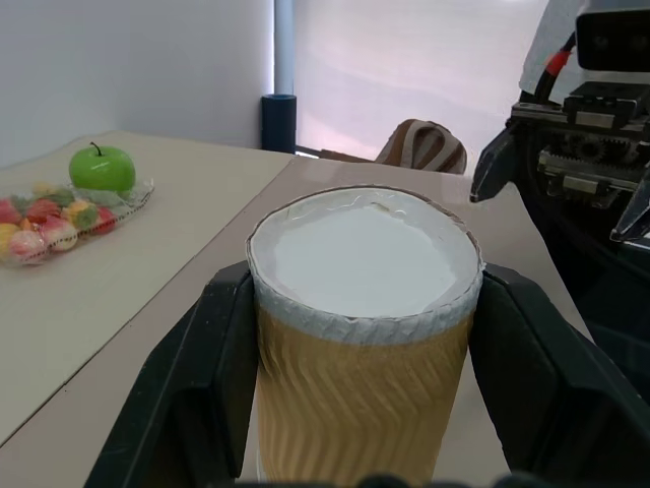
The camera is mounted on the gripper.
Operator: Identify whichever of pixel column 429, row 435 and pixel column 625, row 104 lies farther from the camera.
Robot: Pixel column 625, row 104
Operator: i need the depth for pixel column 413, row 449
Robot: Roughly 8.4 centimetres
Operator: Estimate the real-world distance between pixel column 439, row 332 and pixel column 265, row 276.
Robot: Roughly 3.5 centimetres
